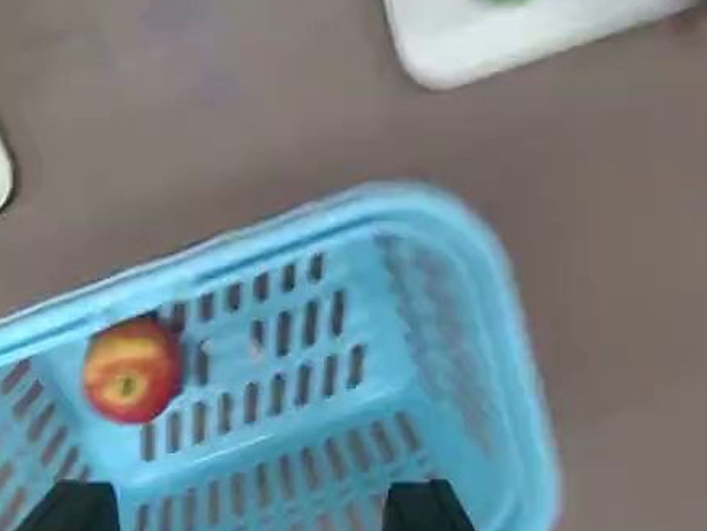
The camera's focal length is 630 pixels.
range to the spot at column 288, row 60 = 17 inches
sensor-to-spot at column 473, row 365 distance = 13 inches
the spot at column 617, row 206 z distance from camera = 20 inches
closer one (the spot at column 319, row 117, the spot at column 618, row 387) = the spot at column 319, row 117
